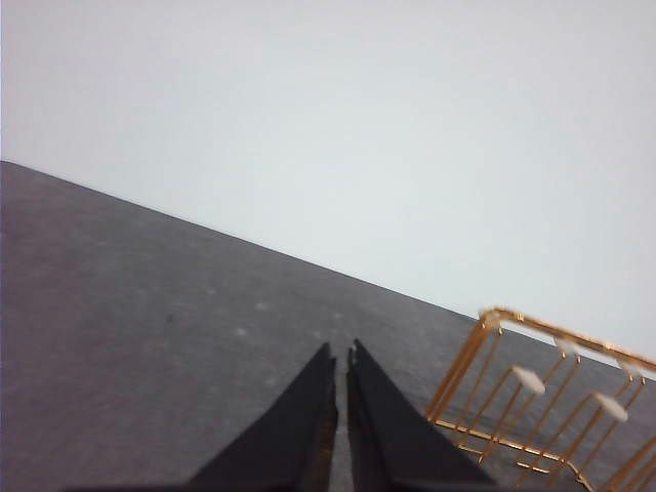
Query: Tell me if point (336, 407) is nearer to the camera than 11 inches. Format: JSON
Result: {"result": true}
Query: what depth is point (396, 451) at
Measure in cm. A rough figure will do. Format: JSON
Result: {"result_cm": 8}
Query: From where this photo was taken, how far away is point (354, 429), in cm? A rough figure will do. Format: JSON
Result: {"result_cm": 11}
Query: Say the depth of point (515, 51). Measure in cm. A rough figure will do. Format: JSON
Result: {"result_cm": 67}
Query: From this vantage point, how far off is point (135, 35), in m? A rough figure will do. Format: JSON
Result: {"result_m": 0.64}
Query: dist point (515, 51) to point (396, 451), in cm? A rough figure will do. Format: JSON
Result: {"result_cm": 71}
